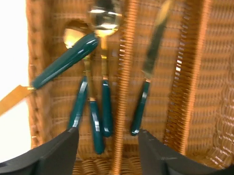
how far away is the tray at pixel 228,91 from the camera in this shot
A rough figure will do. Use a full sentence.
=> The camera sees the tray at pixel 228,91 at a depth of 11 in.
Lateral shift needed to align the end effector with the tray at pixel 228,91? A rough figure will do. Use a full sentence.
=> I need to move sideways to line up with the tray at pixel 228,91, and the move is 7 in right.
